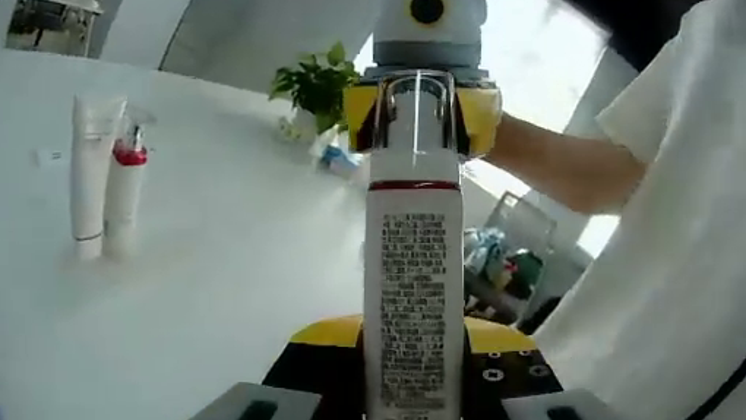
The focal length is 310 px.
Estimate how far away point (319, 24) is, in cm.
231.2
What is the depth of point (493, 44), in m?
2.311
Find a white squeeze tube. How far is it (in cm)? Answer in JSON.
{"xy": [414, 330], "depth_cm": 7.9}
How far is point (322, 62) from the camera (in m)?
1.050
